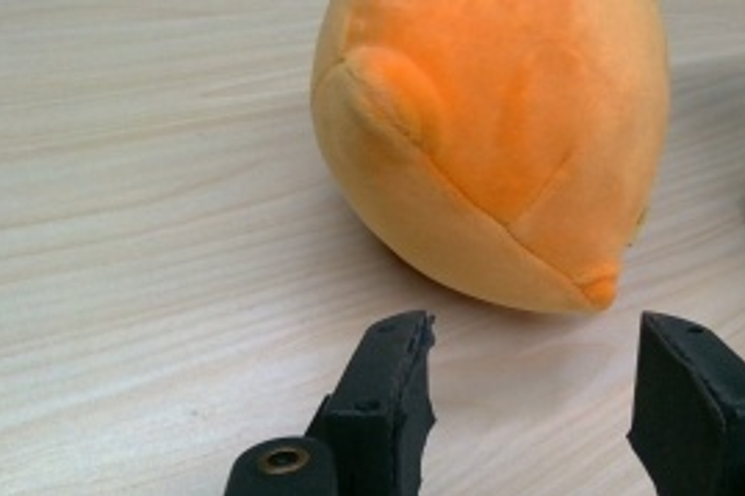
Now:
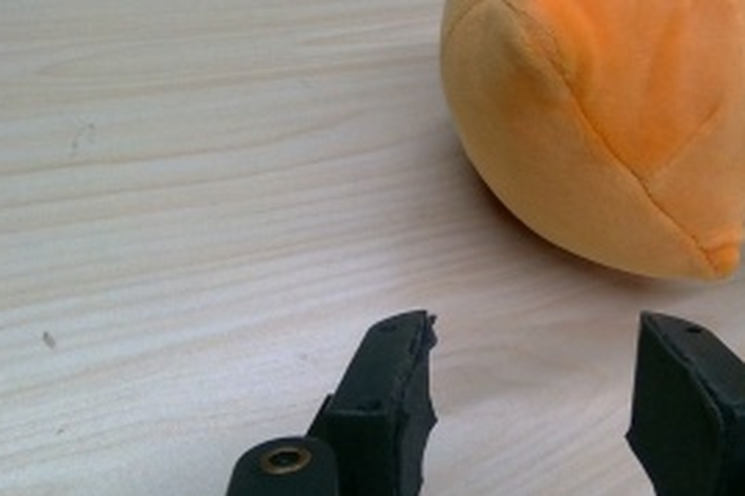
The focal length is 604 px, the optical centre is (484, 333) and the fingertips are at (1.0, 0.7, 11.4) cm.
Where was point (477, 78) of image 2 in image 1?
[336, 139]
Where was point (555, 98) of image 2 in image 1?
[405, 156]
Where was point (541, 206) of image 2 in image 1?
[420, 252]
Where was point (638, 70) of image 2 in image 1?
[487, 125]
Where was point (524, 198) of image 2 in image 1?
[404, 244]
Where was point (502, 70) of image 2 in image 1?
[352, 133]
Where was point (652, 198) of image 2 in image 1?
[518, 241]
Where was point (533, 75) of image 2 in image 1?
[379, 138]
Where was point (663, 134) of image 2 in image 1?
[519, 181]
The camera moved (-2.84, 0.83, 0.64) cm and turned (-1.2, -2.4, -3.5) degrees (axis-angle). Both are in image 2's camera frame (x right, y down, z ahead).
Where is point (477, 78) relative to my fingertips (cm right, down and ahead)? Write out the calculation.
In image 1: (336, 139)
Lens distortion: small
With the camera's turn undone = (336, 139) rotated by (1.2, 2.4, 3.5) degrees = (374, 119)
Shift in x = 374 - 477 = -103 px
Pixels from centre = 374 - 484 = -110 px
Depth = (focal length * move right - pixels from centre * move ahead) / shift = (604 * (-2.84) - (-110) * 0.64) / (-103) = (-1715.36 - (-70.4)) / (-103) = -1644.96 / (-103) = 16.0 cm
Right of the camera = (x - centre x) * depth / focal length = (477 - 484) * 16.0 / 604 = -0.2 cm
Down from the camera = (y - centre y) * depth / focal length = (78 - 333) * 16.0 / 604 = -6.8 cm
Offset = (right, down, depth) - fingertips = (-0.2, -6.8, 16.0) - (1.0, 0.7, 11.4) = (-1.2, -7.5, 4.6) cm
Between the fingers? no
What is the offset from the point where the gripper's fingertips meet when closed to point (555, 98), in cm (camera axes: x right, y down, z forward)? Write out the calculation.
In image 1: (405, 156)
Lens distortion: small
With the camera's turn undone = (405, 156) rotated by (1.2, 2.4, 3.5) degrees = (442, 139)
Shift in x = 442 - 555 = -113 px
Pixels from centre = 442 - 484 = -42 px
Depth = (focal length * move right - pixels from centre * move ahead) / shift = (604 * (-2.84) - (-42) * 0.64) / (-113) = (-1715.36 - (-26.88)) / (-113) = -1688.48 / (-113) = 14.9 cm
Right of the camera = (x - centre x) * depth / focal length = (555 - 484) * 14.9 / 604 = 1.8 cm
Down from the camera = (y - centre y) * depth / focal length = (98 - 333) * 14.9 / 604 = -5.8 cm
Offset = (right, down, depth) - fingertips = (1.8, -5.8, 14.9) - (1.0, 0.7, 11.4) = (0.8, -6.5, 3.5) cm
Between the fingers? no
